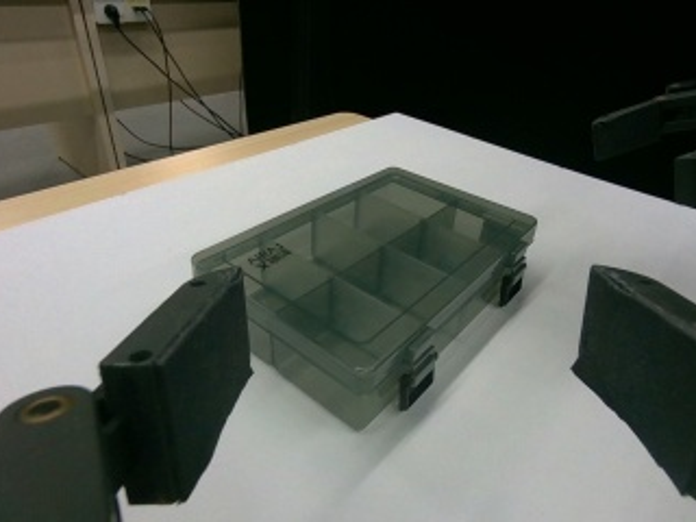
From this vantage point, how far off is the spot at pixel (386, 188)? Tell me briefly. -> Looks like 388 millimetres.
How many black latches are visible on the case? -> There are two black latches visible.
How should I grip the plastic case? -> Grip it gently by its opposite sides, keeping it level and the latches closed.
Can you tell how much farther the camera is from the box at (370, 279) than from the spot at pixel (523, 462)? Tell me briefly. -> By about 81 millimetres.
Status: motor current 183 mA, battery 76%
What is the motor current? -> 183 mA
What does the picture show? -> A translucent grey-green compartment case with a closed lid sits on a white surface between two dark gripper fingers, with cables and a wall socket in the background.
